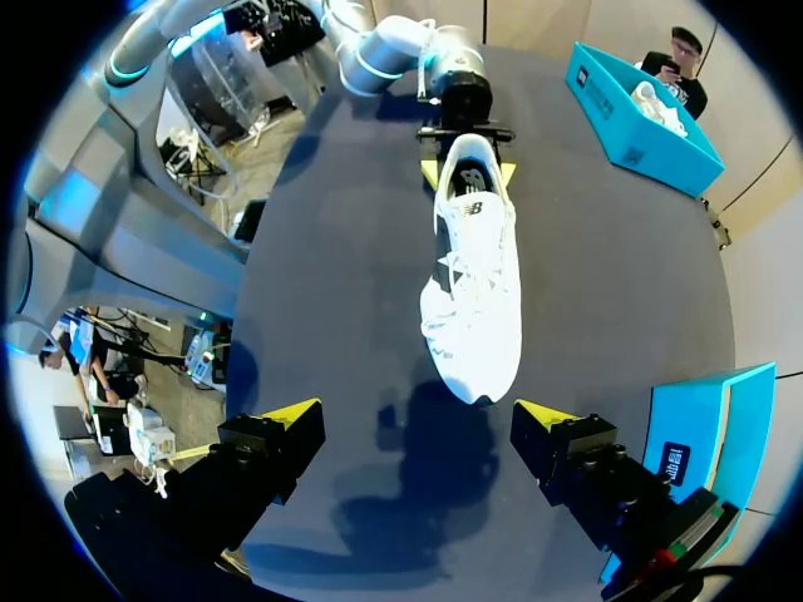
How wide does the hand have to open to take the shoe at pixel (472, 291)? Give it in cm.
~8.4cm
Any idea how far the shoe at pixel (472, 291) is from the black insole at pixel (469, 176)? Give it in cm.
~17.7cm
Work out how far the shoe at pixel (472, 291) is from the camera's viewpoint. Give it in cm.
~23.8cm
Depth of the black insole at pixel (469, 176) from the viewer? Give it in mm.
~313mm
